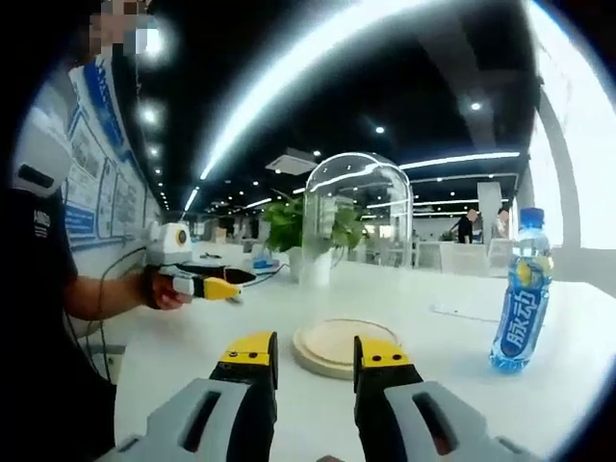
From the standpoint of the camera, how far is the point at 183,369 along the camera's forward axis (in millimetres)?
163

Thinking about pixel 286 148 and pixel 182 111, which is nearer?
pixel 182 111

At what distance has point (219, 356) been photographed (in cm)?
21.2

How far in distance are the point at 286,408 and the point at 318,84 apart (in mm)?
2831

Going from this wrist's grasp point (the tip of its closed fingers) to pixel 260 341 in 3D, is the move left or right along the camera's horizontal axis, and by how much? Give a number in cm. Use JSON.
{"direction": "left", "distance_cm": 4.0}

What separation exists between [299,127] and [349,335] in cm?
338.6

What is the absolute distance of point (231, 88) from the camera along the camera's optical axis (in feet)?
6.56

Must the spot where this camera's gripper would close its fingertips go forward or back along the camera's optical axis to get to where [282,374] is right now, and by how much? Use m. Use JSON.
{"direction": "forward", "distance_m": 0.066}

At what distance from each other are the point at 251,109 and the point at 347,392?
3248 mm

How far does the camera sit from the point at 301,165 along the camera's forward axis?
4.16 meters

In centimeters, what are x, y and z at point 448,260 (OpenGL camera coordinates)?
(94.2, -16.5, -123.6)

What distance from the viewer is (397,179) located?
0.23 metres

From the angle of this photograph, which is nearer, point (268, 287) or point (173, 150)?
point (268, 287)

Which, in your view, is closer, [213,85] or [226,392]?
[226,392]

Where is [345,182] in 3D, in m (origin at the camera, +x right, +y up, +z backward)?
(0.035, 0.067, -0.242)

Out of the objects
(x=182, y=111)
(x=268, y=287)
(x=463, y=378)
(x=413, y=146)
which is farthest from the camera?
(x=413, y=146)

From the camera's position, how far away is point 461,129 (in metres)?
2.31

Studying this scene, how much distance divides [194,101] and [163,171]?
2884 mm

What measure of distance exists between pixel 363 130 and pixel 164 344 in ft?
11.47

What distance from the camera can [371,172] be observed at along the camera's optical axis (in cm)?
23.2

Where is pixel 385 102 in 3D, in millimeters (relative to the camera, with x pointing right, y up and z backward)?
(947, 1850, -2233)

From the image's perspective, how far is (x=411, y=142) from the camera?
3051mm

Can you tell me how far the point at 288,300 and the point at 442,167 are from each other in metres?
4.52

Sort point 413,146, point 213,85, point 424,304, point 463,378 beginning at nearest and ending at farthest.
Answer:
point 463,378 → point 424,304 → point 213,85 → point 413,146

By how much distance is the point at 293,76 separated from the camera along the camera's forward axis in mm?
1908

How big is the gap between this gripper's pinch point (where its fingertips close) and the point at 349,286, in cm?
56.6

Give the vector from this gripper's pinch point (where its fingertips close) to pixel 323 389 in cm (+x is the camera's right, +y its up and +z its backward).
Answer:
(-0.3, -10.5, -4.3)
